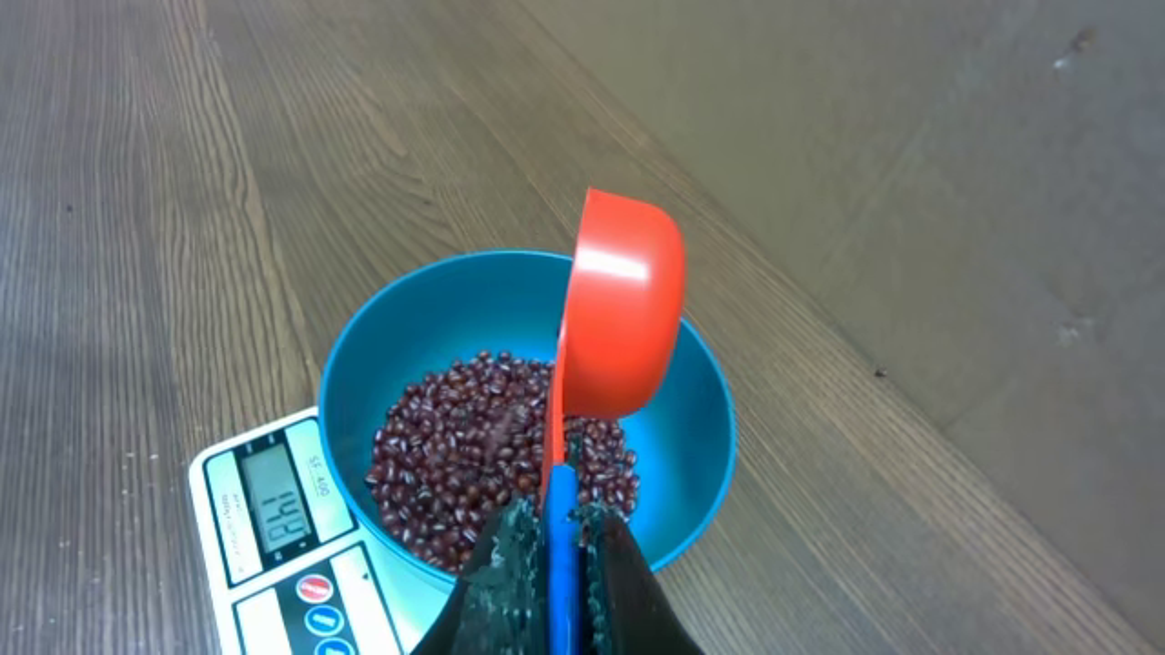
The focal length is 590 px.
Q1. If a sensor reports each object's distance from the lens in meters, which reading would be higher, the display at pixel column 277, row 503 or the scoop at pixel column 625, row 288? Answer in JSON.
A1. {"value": "the display"}

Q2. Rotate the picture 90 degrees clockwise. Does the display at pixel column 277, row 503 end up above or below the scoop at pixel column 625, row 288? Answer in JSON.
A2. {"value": "above"}

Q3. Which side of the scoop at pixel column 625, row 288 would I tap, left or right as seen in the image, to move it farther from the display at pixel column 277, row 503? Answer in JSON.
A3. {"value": "left"}

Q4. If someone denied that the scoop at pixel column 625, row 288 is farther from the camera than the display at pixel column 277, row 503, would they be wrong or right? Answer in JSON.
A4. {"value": "right"}

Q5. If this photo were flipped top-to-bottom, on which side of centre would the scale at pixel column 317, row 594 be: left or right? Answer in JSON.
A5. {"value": "left"}

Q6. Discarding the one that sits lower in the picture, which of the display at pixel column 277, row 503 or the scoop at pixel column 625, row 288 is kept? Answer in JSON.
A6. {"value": "the scoop"}

